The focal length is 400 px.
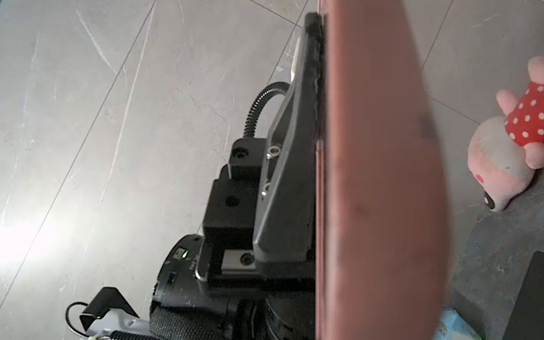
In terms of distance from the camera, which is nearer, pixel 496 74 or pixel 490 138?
pixel 490 138

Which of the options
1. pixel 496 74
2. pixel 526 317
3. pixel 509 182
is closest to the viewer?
pixel 526 317

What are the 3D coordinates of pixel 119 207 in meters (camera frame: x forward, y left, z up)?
(0.780, 0.260, -0.058)

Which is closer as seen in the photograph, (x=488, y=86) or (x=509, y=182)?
(x=509, y=182)

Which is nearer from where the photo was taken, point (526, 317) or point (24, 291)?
point (526, 317)

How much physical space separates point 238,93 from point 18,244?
448 millimetres

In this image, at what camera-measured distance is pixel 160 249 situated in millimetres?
771

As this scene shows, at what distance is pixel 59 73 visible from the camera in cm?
79.1

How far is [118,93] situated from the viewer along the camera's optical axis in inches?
30.65

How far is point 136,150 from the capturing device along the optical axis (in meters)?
0.776

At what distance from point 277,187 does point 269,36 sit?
65.7 centimetres

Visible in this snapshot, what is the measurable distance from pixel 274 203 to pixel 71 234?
0.742m

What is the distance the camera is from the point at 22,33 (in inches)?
31.46

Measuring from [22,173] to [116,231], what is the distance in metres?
0.188

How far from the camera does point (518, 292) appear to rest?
17.46 inches

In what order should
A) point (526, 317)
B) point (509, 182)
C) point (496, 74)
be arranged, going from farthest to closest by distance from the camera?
1. point (496, 74)
2. point (509, 182)
3. point (526, 317)

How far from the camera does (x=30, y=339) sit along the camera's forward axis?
0.800 m

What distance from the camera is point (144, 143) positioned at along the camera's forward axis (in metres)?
0.774

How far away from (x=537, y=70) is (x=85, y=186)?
753 mm

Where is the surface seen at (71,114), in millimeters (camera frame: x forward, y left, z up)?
(788, 346, 98)

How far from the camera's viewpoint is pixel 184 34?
0.764m

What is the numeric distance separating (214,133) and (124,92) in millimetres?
174

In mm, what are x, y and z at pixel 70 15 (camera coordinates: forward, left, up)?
(789, 355, 266)
